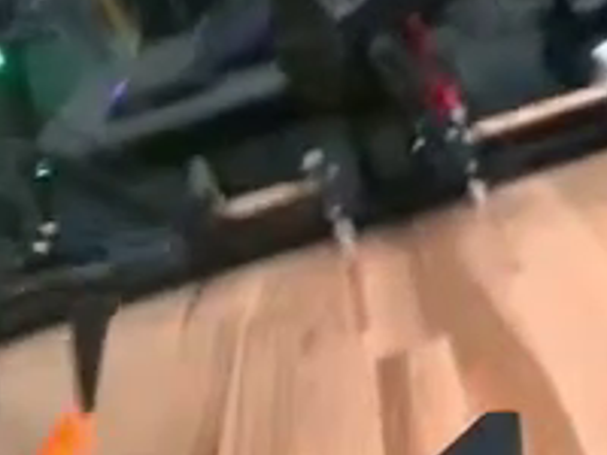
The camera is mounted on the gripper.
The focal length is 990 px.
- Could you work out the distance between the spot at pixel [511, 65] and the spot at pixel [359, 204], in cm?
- 155.6 centimeters
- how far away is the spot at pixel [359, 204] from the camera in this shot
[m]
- 0.774 meters
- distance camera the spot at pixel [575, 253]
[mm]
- 600 millimeters
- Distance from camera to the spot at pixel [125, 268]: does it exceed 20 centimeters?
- Yep
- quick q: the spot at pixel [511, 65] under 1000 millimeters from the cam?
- Nope
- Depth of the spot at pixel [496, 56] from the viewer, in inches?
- 87.4 inches
